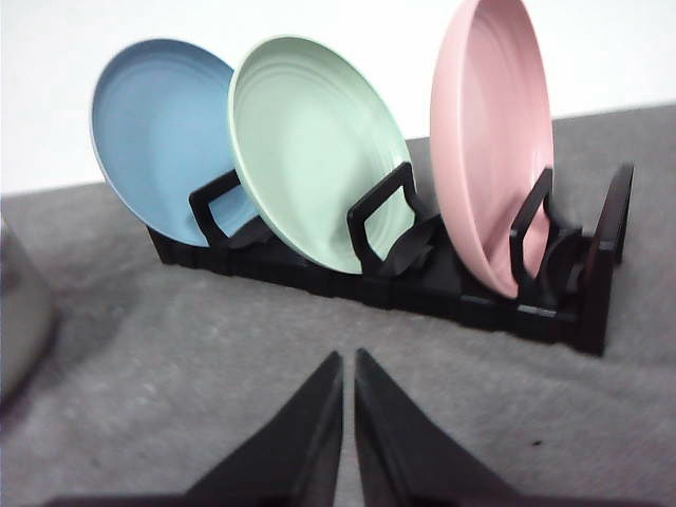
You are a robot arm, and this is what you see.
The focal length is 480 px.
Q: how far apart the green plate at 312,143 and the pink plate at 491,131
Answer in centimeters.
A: Approx. 14.6 cm
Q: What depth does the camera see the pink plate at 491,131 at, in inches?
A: Approx. 14.0 in
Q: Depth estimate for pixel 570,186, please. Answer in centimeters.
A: Approx. 49.0 cm
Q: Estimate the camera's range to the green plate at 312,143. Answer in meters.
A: Approx. 0.407 m
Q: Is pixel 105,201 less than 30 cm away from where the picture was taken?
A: No
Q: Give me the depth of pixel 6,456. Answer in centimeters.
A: Approx. 29.5 cm
